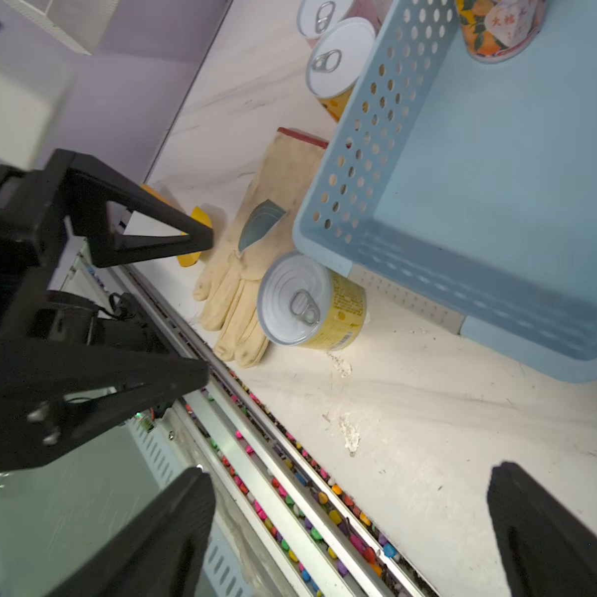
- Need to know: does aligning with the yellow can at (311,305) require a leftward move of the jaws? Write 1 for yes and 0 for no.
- 1
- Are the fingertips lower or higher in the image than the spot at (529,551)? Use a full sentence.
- In the image, the fingertips appear higher than the spot at (529,551).
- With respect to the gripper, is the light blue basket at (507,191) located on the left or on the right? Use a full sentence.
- Relative to the gripper, the light blue basket at (507,191) is on the right.
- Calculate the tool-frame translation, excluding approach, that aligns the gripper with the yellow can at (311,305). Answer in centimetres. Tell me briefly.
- Go 3.0 centimetres to the left and 3.9 centimetres down.
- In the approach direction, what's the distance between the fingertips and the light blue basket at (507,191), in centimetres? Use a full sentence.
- The forward distance from the fingertips along the approach axis to the light blue basket at (507,191) is 20.8 centimetres.
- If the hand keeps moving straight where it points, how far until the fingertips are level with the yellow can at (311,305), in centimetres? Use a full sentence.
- Depth-wise, along the approach, the yellow can at (311,305) lies in front of the fingers by 16.9 centimetres.
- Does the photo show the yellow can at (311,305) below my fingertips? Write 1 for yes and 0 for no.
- 0.
